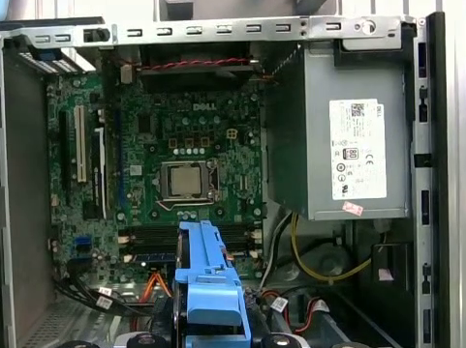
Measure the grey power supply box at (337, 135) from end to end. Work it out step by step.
True size ≈ 12.1 cm
Edge pixels: (336, 64), (340, 219)
Size in pixels = √((340 − 336)² + (219 − 64)²) = 155 px
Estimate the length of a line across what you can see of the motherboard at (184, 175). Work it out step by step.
True size ≈ 24.2 cm
Edge pixels: (50, 178), (261, 174)
Size in pixels = √((261 − 50)² + (178 − 174)²) = 211 px
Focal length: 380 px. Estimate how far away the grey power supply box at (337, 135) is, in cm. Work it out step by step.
Depth = focal length × true size / size in pixels = 380 × 12.1 / 155 = 29.7 cm
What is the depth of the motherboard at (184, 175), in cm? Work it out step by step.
Depth = focal length × true size / size in pixels = 380 × 24.2 / 211 = 43.6 cm
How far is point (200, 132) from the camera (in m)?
0.438
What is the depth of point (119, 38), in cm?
28.1
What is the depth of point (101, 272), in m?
0.441
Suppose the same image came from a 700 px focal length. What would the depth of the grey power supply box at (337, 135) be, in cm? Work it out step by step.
Depth = focal length × true size / size in pixels = 700 × 12.1 / 155 = 54.6 cm
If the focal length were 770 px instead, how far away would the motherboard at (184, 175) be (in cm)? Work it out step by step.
Depth = focal length × true size / size in pixels = 770 × 24.2 / 211 = 88.3 cm
